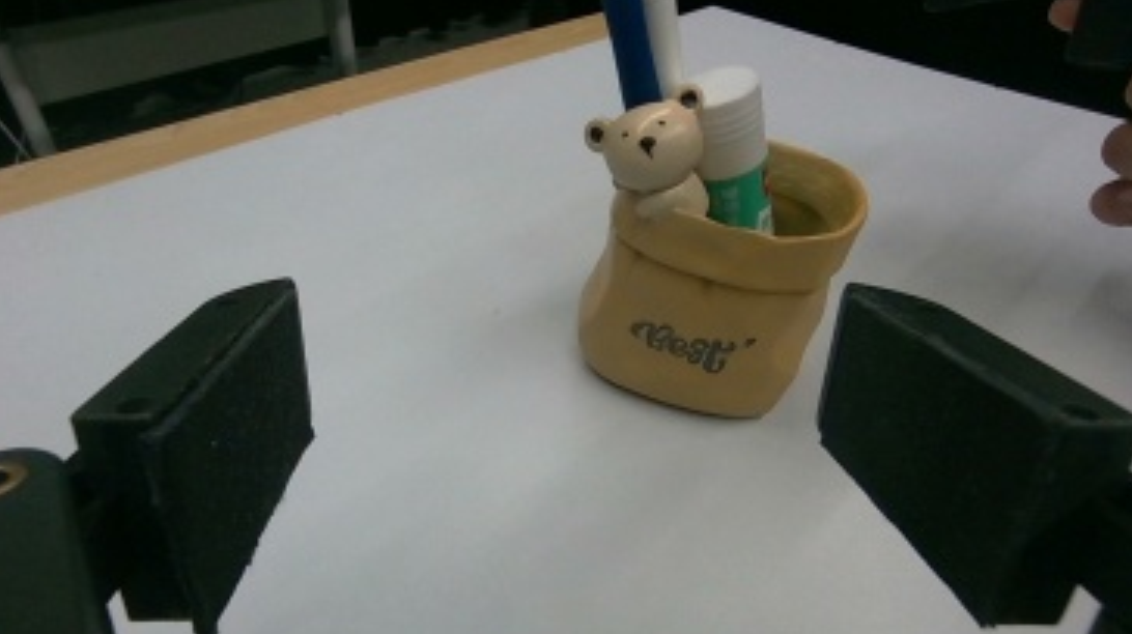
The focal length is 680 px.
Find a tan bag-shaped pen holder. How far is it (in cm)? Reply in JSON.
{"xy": [707, 290], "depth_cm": 20.6}
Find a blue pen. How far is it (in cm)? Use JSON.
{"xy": [629, 17], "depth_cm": 19.6}
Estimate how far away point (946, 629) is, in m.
0.186
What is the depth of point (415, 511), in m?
0.210
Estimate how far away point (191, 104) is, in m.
1.891
